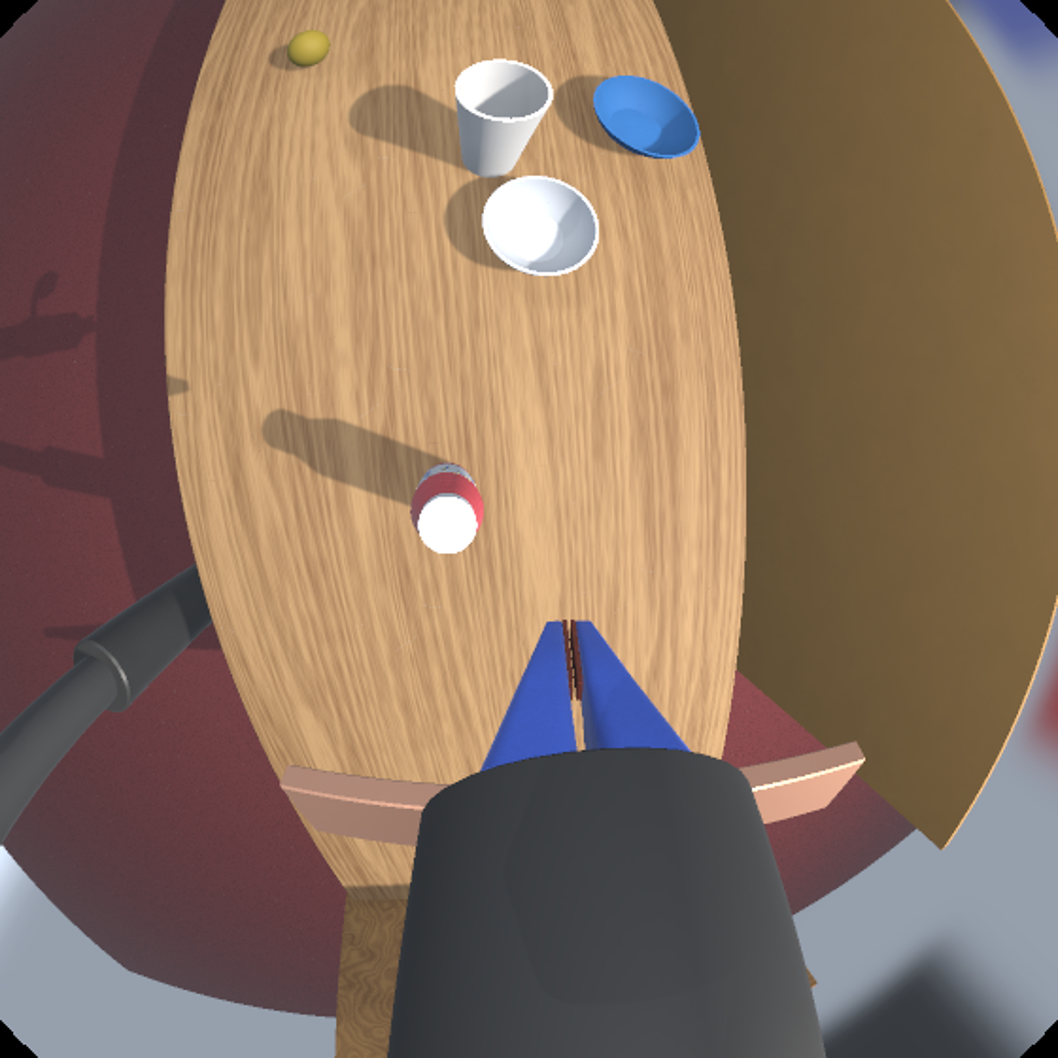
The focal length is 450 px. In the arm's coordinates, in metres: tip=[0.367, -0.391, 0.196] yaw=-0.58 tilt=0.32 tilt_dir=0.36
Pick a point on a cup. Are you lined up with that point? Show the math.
Cup: at (503, 99)
Where the gripper would land: (488, 498)
Error right in the picture ≈ 0.008 m
Error up in the picture ≈ 0.332 m
Picture right, in the arm's axes = (cos(yaw), sin(yaw)) = (cos(-0.58), sin(-0.58)) = (0.836, -0.548)
Picture up, in the arm's axes = (-sin(yaw), cos(yaw)) = (0.548, 0.836)
Move = error right × picture right + error up × picture up = 0.008 × (0.836, -0.548) + 0.332 × (0.548, 0.836) = (0.189, 0.273) m
Target = tip + move = (0.367, -0.391) + (0.189, 0.273) = (0.556, -0.118) m
Distance to move = √(0.189² + 0.273²) = 0.332 m
Lined up (within 0.02 m)? 0.332 ≥ 0.02, so no
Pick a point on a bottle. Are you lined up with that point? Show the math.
Bottle: at (446, 511)
Where the gripper would land: (488, 498)
Error right in the picture ≈ -0.033 m
Error up in the picture ≈ 0.016 m (measured in the arm's xy plane; from this camera angle, the point appears below the landing spot)
Picture right, in the arm's axes = (cos(yaw), sin(yaw)) = (cos(-0.58), sin(-0.58)) = (0.836, -0.548)
Picture up, in the arm's axes = (-sin(yaw), cos(yaw)) = (0.548, 0.836)
Move = error right × picture right + error up × picture up = -0.033 × (0.836, -0.548) + 0.016 × (0.548, 0.836) = (-0.019, 0.031) m
Target = tip + move = (0.367, -0.391) + (-0.019, 0.031) = (0.348, -0.360) m
Distance to move = √((-0.019)² + 0.031²) = 0.036 m
Lined up (within 0.02 m)? 0.036 ≥ 0.02, so no
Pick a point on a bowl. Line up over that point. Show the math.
Bowl: at (541, 225)
Where the gripper would land: (488, 498)
Error right in the picture ≈ 0.048 m
Error up in the picture ≈ 0.232 m
Picture right, in the arm's axes = (cos(yaw), sin(yaw)) = (cos(-0.58), sin(-0.58)) = (0.836, -0.548)
Picture up, in the arm's axes = (-sin(yaw), cos(yaw)) = (0.548, 0.836)
Move = error right × picture right + error up × picture up = 0.048 × (0.836, -0.548) + 0.232 × (0.548, 0.836) = (0.167, 0.168) m
Target = tip + move = (0.367, -0.391) + (0.167, 0.168) = (0.534, -0.223) m
Distance to move = √(0.167² + 0.168²) = 0.237 m
Lined up already (within 0.02 m)? 0.237 ≥ 0.02, so no
